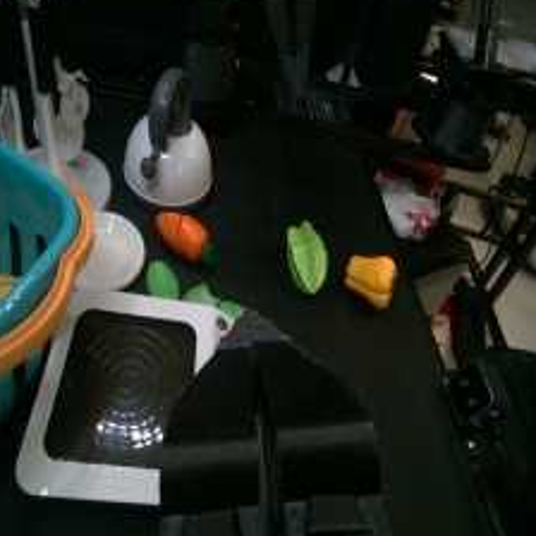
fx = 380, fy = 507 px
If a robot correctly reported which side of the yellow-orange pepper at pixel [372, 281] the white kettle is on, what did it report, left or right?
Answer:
left
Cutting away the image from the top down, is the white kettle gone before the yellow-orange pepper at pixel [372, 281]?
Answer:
yes
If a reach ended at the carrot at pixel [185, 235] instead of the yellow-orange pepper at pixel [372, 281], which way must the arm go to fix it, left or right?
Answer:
right
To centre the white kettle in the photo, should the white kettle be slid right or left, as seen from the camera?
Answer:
right
